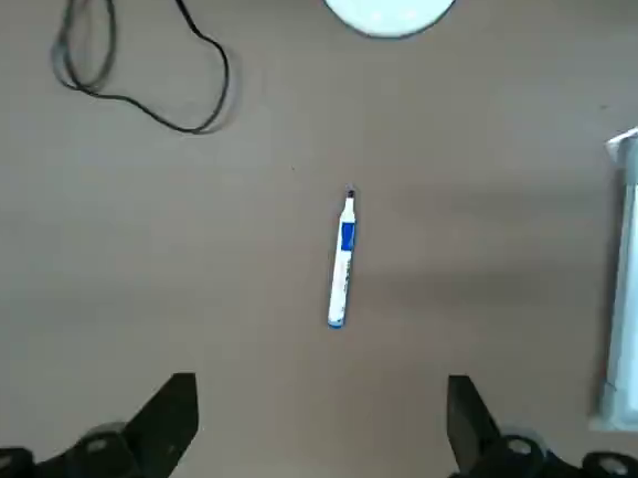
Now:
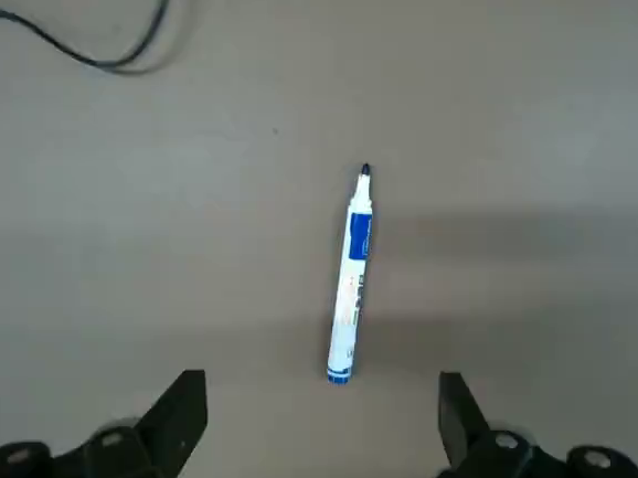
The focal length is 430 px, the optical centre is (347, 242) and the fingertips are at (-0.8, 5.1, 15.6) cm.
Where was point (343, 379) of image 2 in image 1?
[338, 326]
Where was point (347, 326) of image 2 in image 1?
[340, 292]
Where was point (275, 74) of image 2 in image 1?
[295, 132]
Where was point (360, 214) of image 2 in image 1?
[347, 223]
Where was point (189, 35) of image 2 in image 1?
[240, 108]
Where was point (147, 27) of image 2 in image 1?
[214, 103]
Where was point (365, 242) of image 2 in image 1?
[351, 240]
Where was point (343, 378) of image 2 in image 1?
[338, 325]
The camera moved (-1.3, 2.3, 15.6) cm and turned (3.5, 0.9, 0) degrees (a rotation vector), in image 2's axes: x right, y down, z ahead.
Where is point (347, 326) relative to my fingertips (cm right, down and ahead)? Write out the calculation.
In image 1: (340, 292)
Lens distortion: small, but the point shifts too little to triangulate reliably
Estimated depth ≈ 26.8 cm
Right of the camera = (x − centre x) × depth ÷ focal length = (347 − 347) × 26.8 ÷ 430 = 0.0 cm
Down from the camera = (y − centre y) × depth ÷ focal length = (326 − 242) × 26.8 ÷ 430 = 5.2 cm
Offset = (right, down, depth) − fingertips = (0.0, 5.2, 26.8) − (-0.8, 5.1, 15.6) = (0.8, 0.1, 11.2) cm
Between the fingers? no
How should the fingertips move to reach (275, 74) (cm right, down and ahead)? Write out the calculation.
In image 1: (295, 132)
Lens distortion: small
With the camera's turn undone = (295, 132) rotated by (-3.5, -0.9, 0) degrees = (289, 159)
Disparity in y = 159 − 74 = 85 px
Pixels from centre = 159 − 242 = -83 px
Depth = (focal length × move down − pixels from centre × move ahead) ÷ disparity = (430 × 2.3 − (-83) × 15.6) ÷ 85 = (989 − (-1294.8)) ÷ 85 = 2283.8 ÷ 85 = 26.9 cm
Right of the camera = (x − centre x) × depth ÷ focal length = (275 − 347) × 26.9 ÷ 430 = -4.5 cm
Down from the camera = (y − centre y) × depth ÷ focal length = (74 − 242) × 26.9 ÷ 430 = -10.5 cm
Offset = (right, down, depth) − fingertips = (-4.5, -10.5, 26.9) − (-0.8, 5.1, 15.6) = (-3.7, -15.6, 11.3) cm
Between the fingers? no
